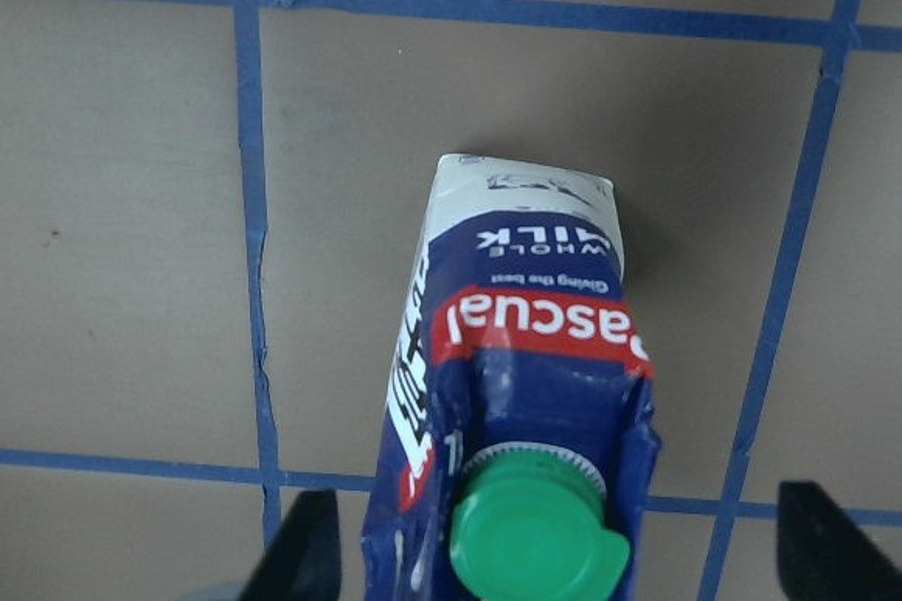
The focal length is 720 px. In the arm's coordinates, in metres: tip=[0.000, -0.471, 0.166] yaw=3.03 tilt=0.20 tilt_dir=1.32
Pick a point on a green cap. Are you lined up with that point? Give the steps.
Green cap: at (533, 547)
Where the gripper would land: (553, 500)
Offset right in the image ≈ -0.005 m
Offset up in the image ≈ 0.006 m (measured in the arm's xy plane; from this camera angle, the point appears below the landing spot)
Image right, in the arm's axes = (cos(yaw), sin(yaw)) = (cos(3.03), sin(3.03)) = (-0.994, 0.111)
Image up, in the arm's axes = (-sin(yaw), cos(yaw)) = (-0.111, -0.994)
Move = offset right × image right + offset up × image up = -0.005 × (-0.994, 0.111) + 0.006 × (-0.111, -0.994) = (0.004, -0.007) m
Target = tip + move = (0.000, -0.471) + (0.004, -0.007) = (0.004, -0.478) m
Length of the move = √(0.004² + (-0.007)²) = 0.008 m
Lined up (within 0.02 m)? 0.008 < 0.02, so yes
